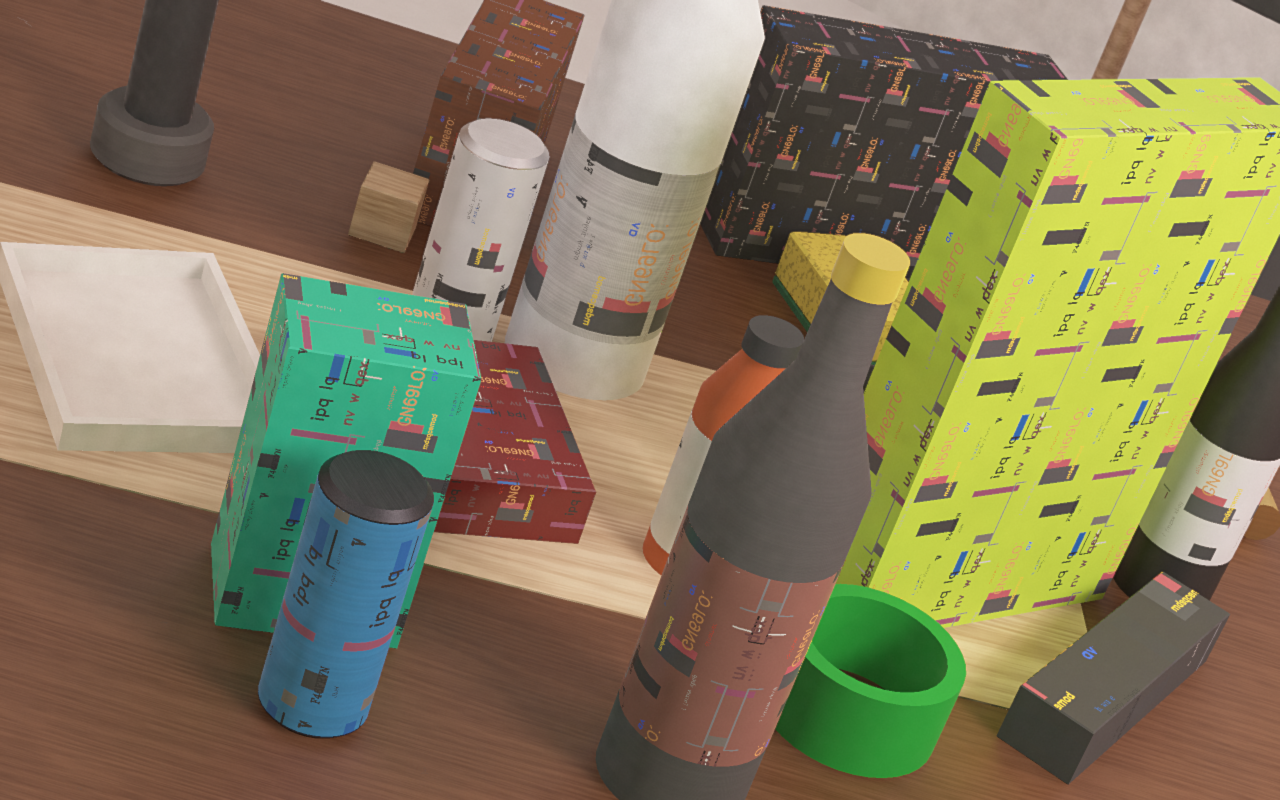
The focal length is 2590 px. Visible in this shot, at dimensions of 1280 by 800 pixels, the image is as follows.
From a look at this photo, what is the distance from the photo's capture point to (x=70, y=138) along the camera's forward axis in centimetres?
160.7

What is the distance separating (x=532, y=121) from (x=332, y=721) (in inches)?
20.57

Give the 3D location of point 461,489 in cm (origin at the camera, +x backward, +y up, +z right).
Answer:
(-135.5, -4.7, -9.3)

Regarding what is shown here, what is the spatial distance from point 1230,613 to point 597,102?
0.485 meters

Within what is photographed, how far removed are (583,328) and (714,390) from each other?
171 mm

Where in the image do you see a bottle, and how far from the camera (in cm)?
(755, 557), 114.7 cm

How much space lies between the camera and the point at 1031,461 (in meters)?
1.383

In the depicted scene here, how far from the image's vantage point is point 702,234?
1.751 m

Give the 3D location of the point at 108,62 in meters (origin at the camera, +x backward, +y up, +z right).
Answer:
(-1.706, 0.222, -0.350)

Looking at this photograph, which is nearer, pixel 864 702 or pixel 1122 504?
pixel 864 702

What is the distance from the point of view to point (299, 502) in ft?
3.997

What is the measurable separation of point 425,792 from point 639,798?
103mm

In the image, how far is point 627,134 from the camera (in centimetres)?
143.9

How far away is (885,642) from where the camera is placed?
1360mm

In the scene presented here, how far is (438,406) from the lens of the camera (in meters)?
1.201

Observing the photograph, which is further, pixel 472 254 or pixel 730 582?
pixel 472 254

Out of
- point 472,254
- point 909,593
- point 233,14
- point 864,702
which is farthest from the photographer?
point 233,14

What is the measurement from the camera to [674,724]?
1199 mm
